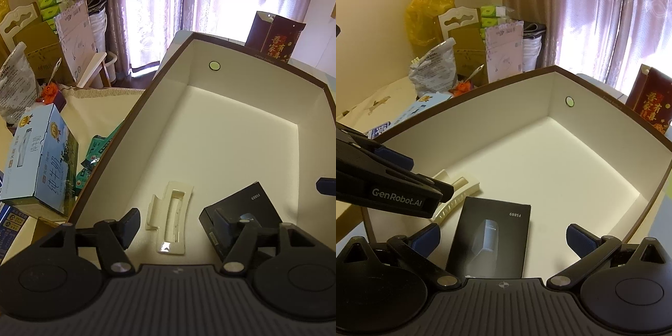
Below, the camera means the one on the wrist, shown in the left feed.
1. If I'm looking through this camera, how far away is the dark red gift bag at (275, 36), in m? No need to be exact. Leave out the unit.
0.29
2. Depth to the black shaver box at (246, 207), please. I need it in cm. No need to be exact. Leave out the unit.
20
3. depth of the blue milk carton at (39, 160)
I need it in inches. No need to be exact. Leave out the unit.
15
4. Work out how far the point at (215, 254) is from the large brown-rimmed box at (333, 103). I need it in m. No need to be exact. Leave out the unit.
0.28
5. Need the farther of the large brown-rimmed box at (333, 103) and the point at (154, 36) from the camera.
point at (154, 36)
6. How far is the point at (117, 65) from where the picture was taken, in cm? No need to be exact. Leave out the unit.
141
